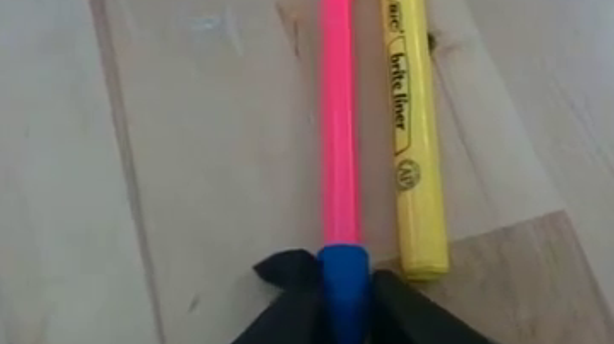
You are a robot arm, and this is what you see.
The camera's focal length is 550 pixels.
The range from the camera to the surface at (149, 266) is 0.111 m.
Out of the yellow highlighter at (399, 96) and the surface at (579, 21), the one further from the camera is the surface at (579, 21).
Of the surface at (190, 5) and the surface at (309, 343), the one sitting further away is the surface at (190, 5).
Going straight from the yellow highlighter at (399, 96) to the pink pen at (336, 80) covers 0.014 m.
